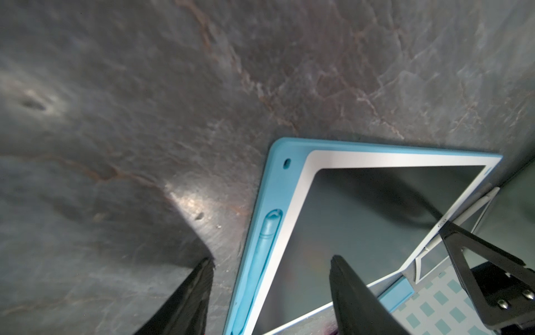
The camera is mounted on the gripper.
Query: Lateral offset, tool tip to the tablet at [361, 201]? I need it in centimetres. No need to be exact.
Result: right 6
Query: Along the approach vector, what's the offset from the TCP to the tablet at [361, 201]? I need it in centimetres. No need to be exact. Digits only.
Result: 3
